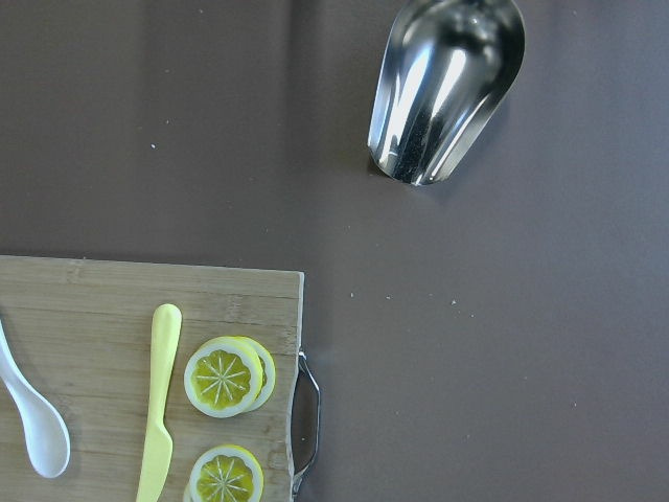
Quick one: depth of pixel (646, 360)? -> 37.1 cm
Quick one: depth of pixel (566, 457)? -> 37.4 cm
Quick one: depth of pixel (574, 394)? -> 37.4 cm
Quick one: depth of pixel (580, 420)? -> 37.4 cm
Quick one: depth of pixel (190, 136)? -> 40.1 cm
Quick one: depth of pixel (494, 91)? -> 35.2 cm
